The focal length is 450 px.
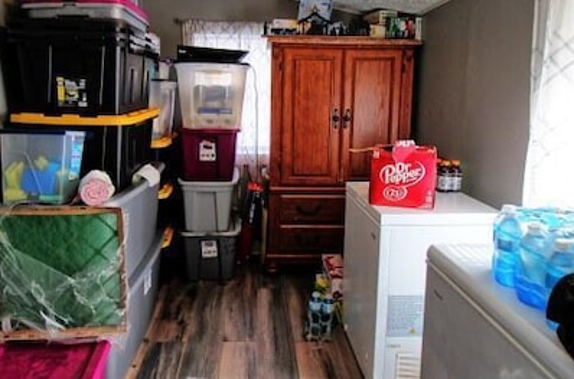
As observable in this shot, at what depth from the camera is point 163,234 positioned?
2.86 m

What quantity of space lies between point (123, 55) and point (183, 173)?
4.42 ft

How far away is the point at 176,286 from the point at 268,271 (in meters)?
0.67

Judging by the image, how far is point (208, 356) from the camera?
7.52ft

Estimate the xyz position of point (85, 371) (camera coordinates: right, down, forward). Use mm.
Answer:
(-664, 598, 1474)

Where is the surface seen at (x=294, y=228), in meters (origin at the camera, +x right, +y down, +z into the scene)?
(0.06, 0.28, 3.22)

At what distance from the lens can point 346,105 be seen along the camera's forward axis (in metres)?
3.08

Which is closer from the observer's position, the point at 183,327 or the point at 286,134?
the point at 183,327

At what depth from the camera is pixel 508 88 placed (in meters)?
2.00

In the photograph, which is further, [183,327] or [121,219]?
[183,327]

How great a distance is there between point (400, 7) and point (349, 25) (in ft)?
1.38

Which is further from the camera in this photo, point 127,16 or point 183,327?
point 183,327

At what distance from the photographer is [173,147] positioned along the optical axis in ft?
10.8

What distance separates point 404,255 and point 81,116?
1.44m

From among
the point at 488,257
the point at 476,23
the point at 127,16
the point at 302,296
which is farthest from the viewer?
the point at 302,296

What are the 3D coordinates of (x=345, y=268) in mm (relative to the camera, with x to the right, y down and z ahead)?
(315, 428, 2445)

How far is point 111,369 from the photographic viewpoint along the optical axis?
6.31ft

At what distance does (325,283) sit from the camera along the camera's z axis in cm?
274

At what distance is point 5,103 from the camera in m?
1.76

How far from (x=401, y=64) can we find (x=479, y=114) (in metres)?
0.95

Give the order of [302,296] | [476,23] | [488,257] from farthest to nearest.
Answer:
[302,296] → [476,23] → [488,257]

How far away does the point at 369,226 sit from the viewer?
201cm

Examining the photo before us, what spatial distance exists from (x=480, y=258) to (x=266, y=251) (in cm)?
203
